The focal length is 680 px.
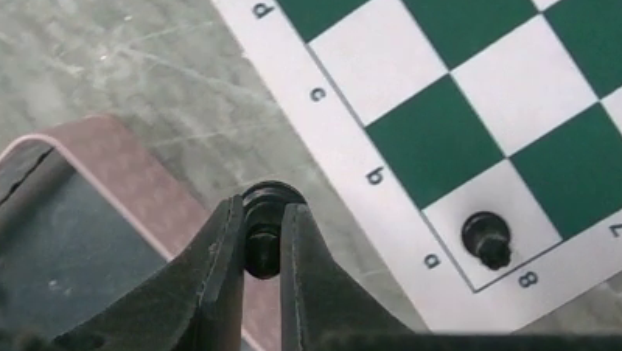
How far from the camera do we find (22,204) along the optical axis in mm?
268

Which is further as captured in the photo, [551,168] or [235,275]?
[551,168]

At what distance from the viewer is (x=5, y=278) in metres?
0.28

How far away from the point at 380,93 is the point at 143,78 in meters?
0.09

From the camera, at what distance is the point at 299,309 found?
0.281 ft

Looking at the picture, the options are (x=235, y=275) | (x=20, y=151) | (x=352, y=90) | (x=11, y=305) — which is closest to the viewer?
(x=235, y=275)

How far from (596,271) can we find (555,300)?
1.8 cm

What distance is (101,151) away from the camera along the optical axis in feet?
0.76

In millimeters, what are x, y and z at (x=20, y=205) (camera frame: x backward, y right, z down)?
(-268, -117, 12)

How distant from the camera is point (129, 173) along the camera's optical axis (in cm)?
23.4

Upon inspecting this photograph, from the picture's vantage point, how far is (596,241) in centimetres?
24.7

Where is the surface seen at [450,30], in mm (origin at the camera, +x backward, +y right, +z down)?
(-239, 49, -52)

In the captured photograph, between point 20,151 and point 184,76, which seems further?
point 184,76

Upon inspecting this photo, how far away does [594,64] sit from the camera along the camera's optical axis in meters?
0.23

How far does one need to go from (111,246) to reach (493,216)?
0.15 metres

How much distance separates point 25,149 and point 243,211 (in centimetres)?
12.9

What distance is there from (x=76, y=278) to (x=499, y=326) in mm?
166

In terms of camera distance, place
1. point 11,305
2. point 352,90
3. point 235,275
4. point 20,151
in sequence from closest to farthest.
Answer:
point 235,275 < point 20,151 < point 352,90 < point 11,305

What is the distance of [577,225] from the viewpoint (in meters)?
0.25

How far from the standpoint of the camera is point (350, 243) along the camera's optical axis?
25.9 cm

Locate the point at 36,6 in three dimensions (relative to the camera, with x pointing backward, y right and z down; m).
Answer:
(-0.257, -0.108, -0.066)

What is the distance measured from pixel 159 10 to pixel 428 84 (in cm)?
10.4

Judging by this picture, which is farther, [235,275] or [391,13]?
[391,13]
